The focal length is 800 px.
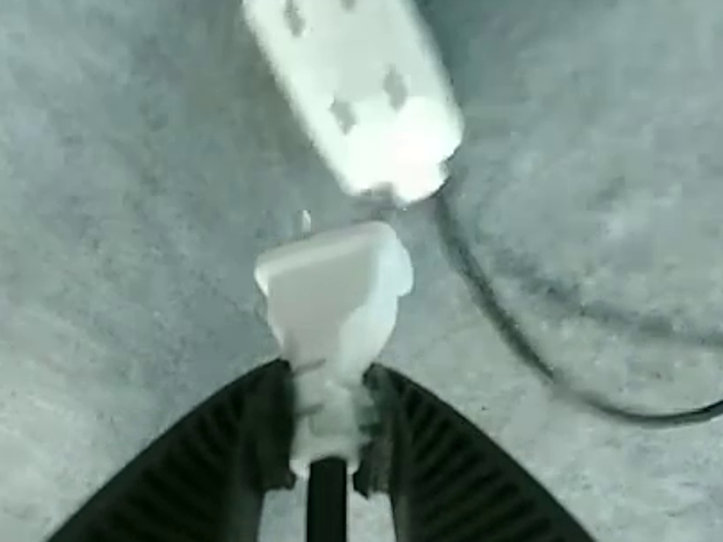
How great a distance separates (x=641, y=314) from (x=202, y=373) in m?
0.111

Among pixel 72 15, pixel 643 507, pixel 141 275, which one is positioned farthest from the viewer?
pixel 643 507

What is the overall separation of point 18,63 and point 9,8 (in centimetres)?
1.2

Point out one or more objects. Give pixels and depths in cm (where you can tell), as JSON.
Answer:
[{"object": "plug", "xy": [334, 280]}, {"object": "socket", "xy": [349, 63], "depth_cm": 16.1}]

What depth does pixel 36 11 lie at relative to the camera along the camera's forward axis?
0.173 m

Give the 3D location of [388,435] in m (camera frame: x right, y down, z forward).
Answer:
(0.004, 0.023, 0.114)

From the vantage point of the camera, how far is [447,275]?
19.6 centimetres

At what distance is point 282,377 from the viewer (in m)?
0.122

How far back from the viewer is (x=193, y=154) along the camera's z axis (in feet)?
0.604

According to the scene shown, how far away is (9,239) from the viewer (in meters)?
0.189

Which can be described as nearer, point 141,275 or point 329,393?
point 329,393

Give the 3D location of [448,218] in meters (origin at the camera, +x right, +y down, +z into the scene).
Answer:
(0.021, -0.013, 0.191)

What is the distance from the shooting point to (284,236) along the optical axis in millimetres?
191

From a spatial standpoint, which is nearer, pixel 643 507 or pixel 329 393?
pixel 329 393

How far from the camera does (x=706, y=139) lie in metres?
0.188

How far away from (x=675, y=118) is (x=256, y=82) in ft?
0.320

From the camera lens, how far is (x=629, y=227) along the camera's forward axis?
194mm

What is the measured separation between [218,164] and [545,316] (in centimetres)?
8.8
